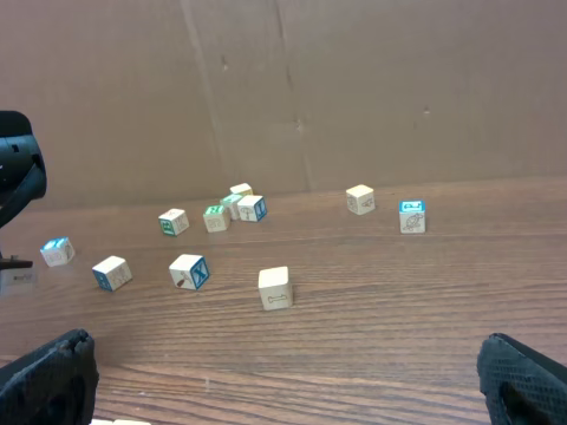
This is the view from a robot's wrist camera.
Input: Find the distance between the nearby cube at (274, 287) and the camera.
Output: 389 mm
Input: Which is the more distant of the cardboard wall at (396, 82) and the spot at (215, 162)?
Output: the spot at (215, 162)
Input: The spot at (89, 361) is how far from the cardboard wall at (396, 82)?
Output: 549 mm
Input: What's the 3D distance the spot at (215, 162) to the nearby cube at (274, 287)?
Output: 359 mm
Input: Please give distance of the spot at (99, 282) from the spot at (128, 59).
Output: 368 mm
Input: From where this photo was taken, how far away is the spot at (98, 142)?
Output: 729 mm
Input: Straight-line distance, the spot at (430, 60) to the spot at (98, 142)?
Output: 594 mm
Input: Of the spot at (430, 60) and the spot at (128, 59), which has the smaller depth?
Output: the spot at (430, 60)
